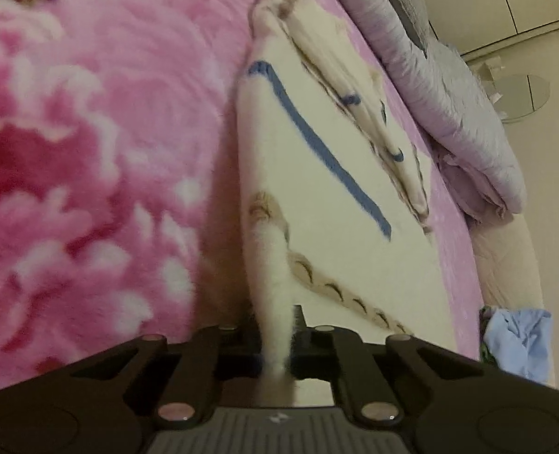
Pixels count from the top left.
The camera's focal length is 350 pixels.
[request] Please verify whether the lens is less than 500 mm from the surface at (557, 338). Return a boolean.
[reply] false
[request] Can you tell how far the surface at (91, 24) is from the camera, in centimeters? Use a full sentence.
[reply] The z-distance from the camera to the surface at (91, 24) is 12.4 cm.
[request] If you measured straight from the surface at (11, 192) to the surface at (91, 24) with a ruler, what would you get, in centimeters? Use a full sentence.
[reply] The segment joining the surface at (11, 192) and the surface at (91, 24) has a length of 9.3 cm.
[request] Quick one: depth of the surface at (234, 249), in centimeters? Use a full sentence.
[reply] The estimated depth of the surface at (234, 249) from the camera is 16.7 cm.
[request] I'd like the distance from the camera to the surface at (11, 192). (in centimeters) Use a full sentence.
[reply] The estimated depth of the surface at (11, 192) from the camera is 8.3 cm.
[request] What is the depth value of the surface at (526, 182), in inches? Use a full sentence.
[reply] The surface at (526, 182) appears at a camera distance of 58.5 in.
